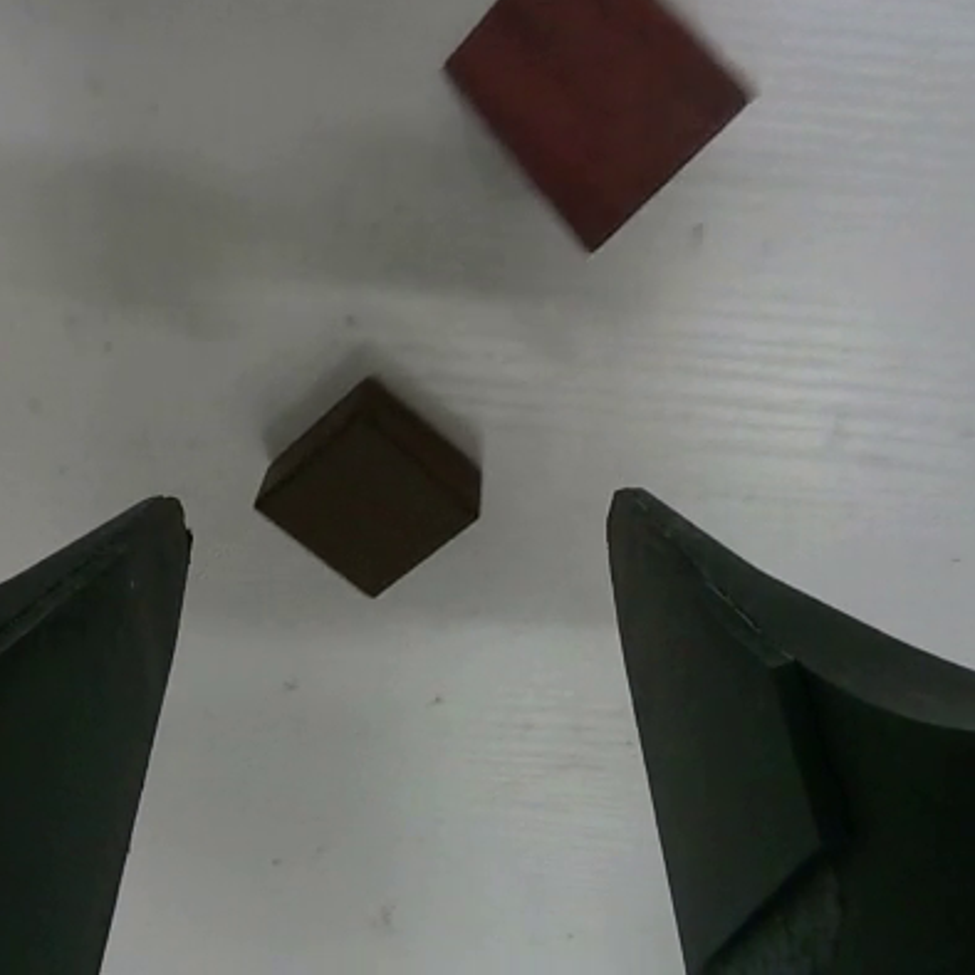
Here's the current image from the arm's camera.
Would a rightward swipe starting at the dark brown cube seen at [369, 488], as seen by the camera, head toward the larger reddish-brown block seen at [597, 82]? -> yes
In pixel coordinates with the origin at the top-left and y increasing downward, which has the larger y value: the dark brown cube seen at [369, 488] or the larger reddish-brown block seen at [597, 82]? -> the dark brown cube
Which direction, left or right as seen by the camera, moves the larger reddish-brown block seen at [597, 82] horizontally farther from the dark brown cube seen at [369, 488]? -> right
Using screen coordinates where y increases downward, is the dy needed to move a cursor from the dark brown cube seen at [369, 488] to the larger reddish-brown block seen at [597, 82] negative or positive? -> negative
